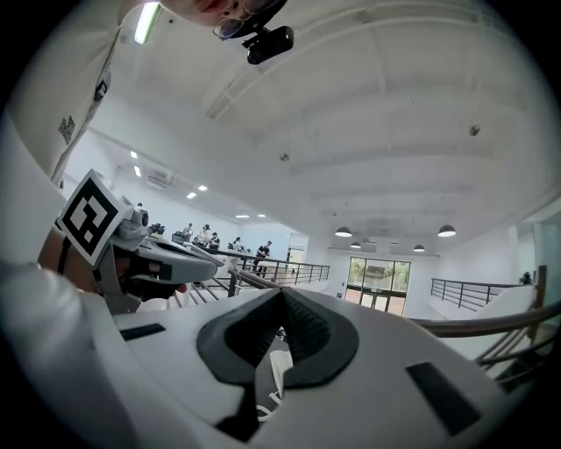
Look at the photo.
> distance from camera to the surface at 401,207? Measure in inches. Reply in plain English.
The z-distance from the camera to the surface at 401,207 is 152.7 in.
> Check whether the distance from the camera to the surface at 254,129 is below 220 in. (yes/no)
Yes.
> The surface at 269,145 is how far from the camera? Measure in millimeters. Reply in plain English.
The camera sees the surface at 269,145 at a depth of 3120 mm.
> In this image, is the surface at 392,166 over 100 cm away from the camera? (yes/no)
Yes.
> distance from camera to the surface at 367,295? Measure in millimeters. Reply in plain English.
The depth of the surface at 367,295 is 6241 mm.
